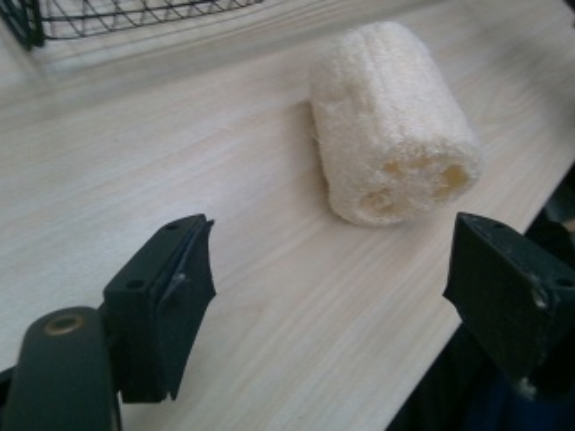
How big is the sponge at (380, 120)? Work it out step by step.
Actual span ≈ 8.9 cm
Endpoints: (343, 34), (421, 212)
Span in the image = sqrt((421 - 343)^2 + (212 - 34)^2) = 194 px
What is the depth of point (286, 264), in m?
0.171
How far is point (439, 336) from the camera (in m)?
0.185
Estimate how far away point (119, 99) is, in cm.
17.1
